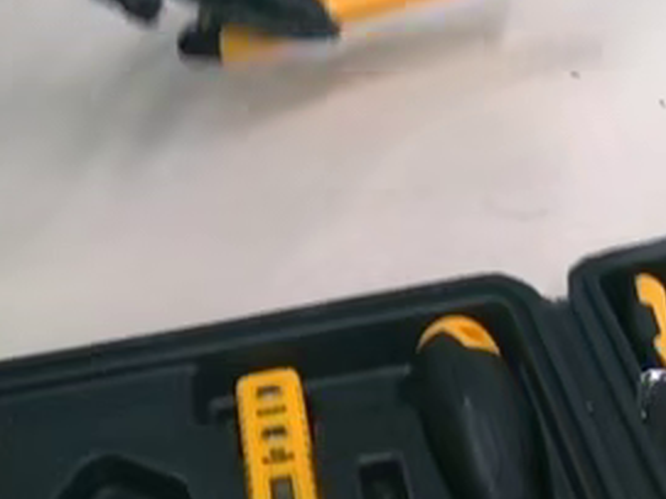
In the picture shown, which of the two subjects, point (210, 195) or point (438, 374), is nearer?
point (438, 374)

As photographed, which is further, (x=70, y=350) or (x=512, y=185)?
(x=512, y=185)

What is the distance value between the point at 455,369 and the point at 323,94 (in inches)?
7.19

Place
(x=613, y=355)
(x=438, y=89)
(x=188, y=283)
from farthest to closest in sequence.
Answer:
(x=438, y=89) → (x=188, y=283) → (x=613, y=355)

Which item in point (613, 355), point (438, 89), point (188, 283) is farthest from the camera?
point (438, 89)

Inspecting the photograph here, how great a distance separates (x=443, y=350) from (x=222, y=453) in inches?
2.54

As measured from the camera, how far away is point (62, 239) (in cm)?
34.8

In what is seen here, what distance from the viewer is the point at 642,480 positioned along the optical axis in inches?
8.90

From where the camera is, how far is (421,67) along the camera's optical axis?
0.417 metres

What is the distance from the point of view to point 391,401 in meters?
0.262

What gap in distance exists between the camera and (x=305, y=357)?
0.269 meters

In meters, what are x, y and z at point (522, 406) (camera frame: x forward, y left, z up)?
(0.248, -0.048, -0.040)

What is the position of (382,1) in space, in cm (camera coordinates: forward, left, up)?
(39.8, -1.9, 9.9)

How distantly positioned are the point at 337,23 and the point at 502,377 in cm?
18.3

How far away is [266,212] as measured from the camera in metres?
0.350

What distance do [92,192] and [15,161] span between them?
0.045 m

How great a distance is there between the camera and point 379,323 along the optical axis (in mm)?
270

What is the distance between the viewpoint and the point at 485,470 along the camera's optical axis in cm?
23.3

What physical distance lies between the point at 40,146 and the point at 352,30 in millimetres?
149

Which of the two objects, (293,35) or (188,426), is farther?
(293,35)

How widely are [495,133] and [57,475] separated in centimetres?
21.6

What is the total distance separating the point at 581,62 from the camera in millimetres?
413

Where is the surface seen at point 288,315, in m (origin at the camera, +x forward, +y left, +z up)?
(0.273, 0.013, -0.019)
